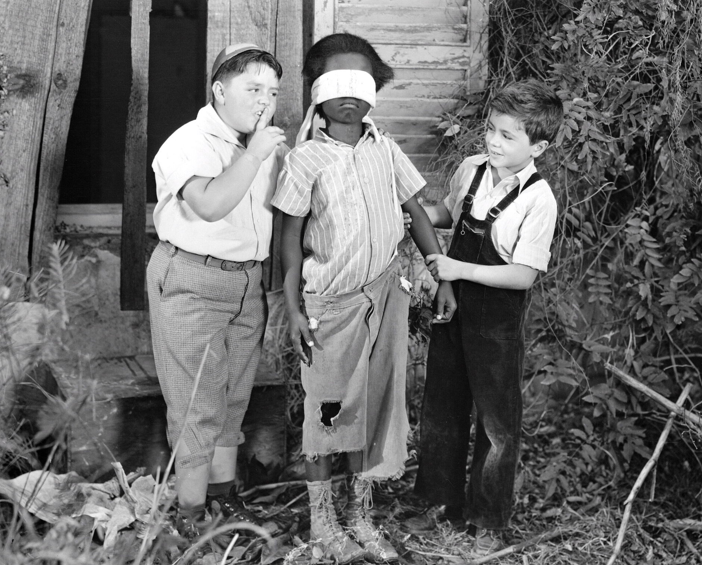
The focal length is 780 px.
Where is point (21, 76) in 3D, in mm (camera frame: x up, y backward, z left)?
(883, -3366, 1415)

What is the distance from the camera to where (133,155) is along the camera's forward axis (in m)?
3.56

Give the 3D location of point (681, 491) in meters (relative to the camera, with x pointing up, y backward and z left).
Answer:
(-1.01, -3.75, -1.59)

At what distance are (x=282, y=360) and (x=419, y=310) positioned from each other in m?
0.92

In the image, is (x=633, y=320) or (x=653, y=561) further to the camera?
(x=633, y=320)

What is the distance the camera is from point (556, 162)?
367cm

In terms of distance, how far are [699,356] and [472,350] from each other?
1672 mm

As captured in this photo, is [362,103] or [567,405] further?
[567,405]

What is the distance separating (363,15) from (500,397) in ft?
6.14

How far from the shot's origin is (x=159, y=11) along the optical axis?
561 cm

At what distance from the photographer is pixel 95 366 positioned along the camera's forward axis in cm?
370

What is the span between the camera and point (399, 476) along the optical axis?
124 inches

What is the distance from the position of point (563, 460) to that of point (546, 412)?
51cm

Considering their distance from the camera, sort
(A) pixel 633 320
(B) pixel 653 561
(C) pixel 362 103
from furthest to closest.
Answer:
(A) pixel 633 320, (B) pixel 653 561, (C) pixel 362 103

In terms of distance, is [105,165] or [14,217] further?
[105,165]

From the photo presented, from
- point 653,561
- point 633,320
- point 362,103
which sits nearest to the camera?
point 362,103

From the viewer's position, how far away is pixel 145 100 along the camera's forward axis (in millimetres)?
3537

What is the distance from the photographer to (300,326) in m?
2.85

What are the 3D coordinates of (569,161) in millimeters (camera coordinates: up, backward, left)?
(566, -3644, -1020)

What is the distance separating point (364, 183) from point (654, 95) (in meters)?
1.70

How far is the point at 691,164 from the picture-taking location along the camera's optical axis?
145 inches

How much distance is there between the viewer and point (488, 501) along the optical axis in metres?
3.13

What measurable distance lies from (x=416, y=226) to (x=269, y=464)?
4.41 feet
